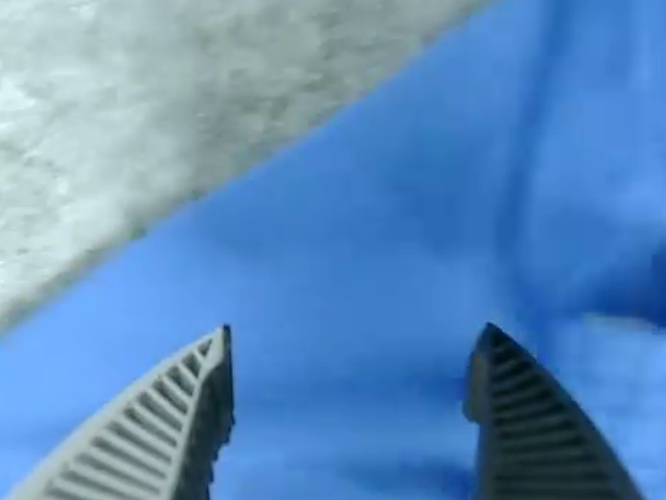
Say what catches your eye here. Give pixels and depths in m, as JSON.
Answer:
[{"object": "blue shirt", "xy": [401, 226], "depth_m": 0.162}]

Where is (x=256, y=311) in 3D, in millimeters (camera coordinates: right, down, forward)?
(-19, 15, 163)

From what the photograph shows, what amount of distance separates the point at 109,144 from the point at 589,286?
0.400ft

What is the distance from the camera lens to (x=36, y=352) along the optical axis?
0.519 feet

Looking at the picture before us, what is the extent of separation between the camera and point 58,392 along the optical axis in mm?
161

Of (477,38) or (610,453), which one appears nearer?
(610,453)

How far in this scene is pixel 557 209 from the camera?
160 mm

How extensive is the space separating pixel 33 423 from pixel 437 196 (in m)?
0.116

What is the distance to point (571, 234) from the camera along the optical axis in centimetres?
16.1

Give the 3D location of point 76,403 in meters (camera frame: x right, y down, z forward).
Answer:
(-0.065, 0.039, 0.162)

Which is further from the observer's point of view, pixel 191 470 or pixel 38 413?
pixel 38 413

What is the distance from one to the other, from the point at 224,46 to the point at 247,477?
4.34 inches

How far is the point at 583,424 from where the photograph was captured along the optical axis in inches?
3.82

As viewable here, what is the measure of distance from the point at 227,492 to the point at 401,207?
88 millimetres

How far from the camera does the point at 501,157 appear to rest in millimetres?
159

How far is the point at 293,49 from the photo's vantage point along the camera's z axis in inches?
6.10

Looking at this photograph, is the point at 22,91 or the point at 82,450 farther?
the point at 22,91

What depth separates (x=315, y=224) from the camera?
6.32 inches
